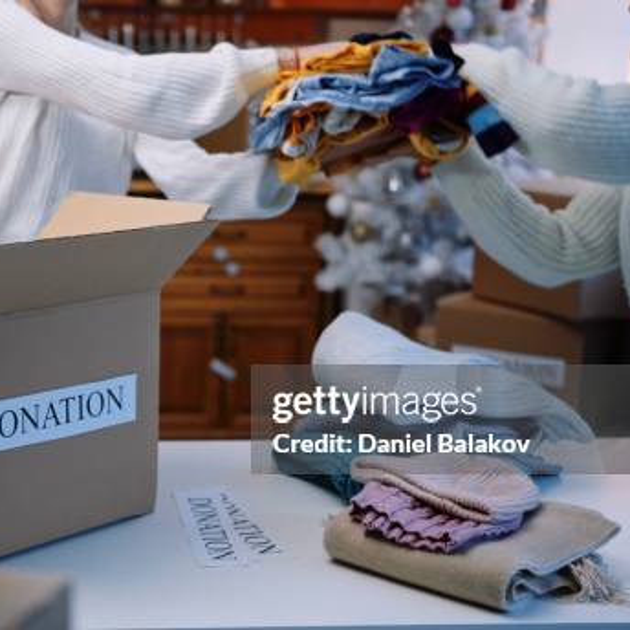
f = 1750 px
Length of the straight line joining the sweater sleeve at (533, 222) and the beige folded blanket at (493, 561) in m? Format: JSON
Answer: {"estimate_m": 1.05}
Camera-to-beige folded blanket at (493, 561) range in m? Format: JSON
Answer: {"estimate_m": 2.03}
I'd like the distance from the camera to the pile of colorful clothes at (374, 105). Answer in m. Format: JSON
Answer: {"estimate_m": 2.65}
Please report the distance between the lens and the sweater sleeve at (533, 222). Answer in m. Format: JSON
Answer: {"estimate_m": 2.95}
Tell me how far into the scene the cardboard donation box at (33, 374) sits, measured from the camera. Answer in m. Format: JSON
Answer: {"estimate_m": 2.15}
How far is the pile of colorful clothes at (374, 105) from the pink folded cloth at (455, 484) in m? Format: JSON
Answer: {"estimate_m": 0.71}
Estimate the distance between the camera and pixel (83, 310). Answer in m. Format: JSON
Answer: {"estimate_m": 2.19}
